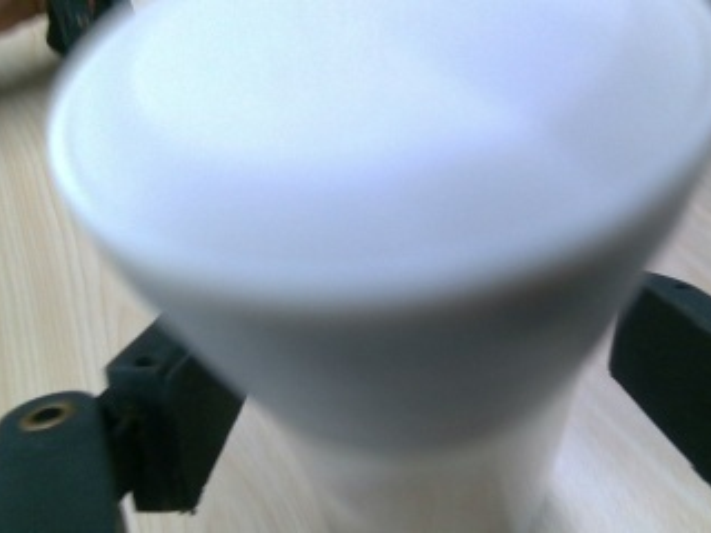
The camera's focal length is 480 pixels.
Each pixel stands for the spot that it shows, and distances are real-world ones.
* **distance between the spot at pixel column 3, row 254 and the spot at pixel column 47, row 296:** 1.8 inches
* **depth gap the spot at pixel column 709, row 198 vs the spot at pixel column 336, row 485:** 1.7 inches
* **est. distance the spot at pixel column 709, row 198 to the spot at pixel column 336, row 485:** 7.1 inches
* **depth at the spot at pixel column 47, row 296:** 8.2 inches
* **measured depth of the spot at pixel column 138, row 400:** 2.7 inches
* **nearer the camera, the spot at pixel column 552, row 505 or the spot at pixel column 12, row 314:** the spot at pixel column 552, row 505
* **depth of the spot at pixel column 3, row 254:** 9.2 inches
